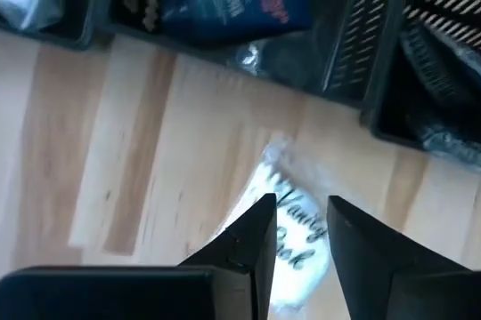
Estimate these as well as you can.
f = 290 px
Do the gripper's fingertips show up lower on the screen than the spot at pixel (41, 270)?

No.

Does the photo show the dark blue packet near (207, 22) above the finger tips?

Yes.

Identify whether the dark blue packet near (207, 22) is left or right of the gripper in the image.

I'd say left.

